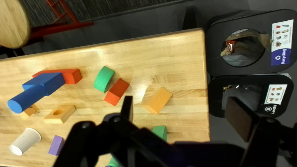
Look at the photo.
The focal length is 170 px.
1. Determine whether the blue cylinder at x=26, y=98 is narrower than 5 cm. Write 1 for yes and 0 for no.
1
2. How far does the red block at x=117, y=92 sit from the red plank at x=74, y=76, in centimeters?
15.1 cm
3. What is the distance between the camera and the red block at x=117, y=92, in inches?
18.2 in
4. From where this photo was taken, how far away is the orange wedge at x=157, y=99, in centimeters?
47.7 cm
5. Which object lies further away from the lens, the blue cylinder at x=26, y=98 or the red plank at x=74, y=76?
the red plank
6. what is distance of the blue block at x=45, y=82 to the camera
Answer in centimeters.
45.0 cm
